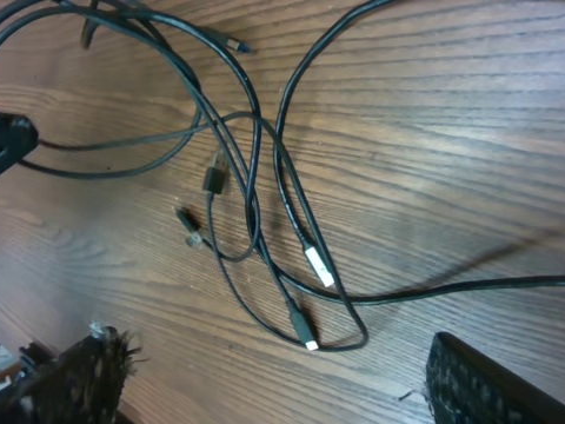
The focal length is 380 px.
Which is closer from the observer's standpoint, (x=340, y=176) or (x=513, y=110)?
(x=513, y=110)

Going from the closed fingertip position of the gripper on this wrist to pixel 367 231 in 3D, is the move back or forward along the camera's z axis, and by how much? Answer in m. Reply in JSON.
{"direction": "forward", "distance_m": 0.148}

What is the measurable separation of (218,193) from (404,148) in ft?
0.49

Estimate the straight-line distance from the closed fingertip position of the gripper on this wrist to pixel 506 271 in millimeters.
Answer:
160

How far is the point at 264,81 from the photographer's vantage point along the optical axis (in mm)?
267

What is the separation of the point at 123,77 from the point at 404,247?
0.29 meters

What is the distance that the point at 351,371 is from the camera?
267mm

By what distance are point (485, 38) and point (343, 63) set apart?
0.256 feet

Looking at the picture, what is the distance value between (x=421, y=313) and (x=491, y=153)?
0.10 meters

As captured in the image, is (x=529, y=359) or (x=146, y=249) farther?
(x=146, y=249)

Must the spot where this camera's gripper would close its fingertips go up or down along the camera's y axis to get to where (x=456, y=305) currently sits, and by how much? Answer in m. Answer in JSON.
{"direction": "down", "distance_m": 0.020}

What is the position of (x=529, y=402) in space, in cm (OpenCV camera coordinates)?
(4.0, 3.1, 6.2)

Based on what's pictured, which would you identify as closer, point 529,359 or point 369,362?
point 529,359

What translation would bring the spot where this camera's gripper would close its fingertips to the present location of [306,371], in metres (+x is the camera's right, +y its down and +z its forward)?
(0.019, 0.087, 0.195)

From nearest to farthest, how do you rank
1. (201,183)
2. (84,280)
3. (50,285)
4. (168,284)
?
1. (201,183)
2. (168,284)
3. (84,280)
4. (50,285)

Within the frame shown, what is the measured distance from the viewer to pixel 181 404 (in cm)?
39.0

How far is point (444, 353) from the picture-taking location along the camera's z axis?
0.09m

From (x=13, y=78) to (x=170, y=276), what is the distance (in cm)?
34.7

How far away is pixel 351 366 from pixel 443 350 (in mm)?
195

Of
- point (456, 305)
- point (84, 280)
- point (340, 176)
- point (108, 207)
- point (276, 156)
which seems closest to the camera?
point (456, 305)

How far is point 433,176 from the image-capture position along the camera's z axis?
215 mm

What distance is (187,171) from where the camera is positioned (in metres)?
0.33

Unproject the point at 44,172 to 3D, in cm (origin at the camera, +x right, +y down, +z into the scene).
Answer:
(-29.7, -4.9, 47.1)

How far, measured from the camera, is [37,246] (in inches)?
20.51

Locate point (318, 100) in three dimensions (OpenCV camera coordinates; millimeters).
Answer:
(23, -72, 247)

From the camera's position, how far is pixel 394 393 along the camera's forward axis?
25.1 centimetres

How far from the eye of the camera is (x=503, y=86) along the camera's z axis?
0.620 ft
